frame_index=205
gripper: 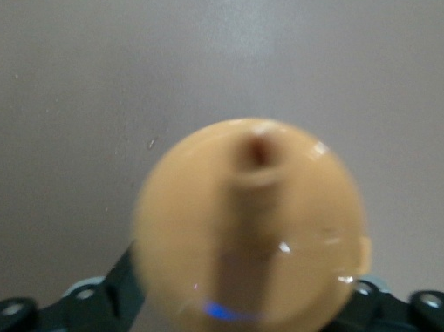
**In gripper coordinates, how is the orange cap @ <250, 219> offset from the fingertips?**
Move the gripper 8 mm right, 19 mm up and 11 mm back.

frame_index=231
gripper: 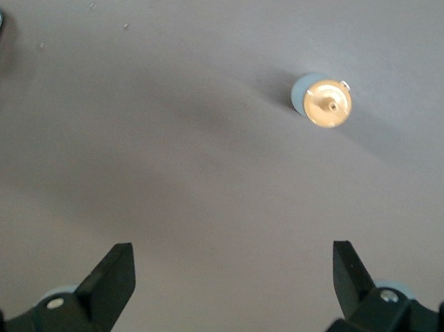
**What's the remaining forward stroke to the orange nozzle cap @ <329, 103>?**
The orange nozzle cap @ <329, 103>: 222 mm.

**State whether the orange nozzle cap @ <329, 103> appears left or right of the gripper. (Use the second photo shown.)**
Right!

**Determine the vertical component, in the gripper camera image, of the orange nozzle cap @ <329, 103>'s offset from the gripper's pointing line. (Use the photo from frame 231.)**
Move 58 mm up.

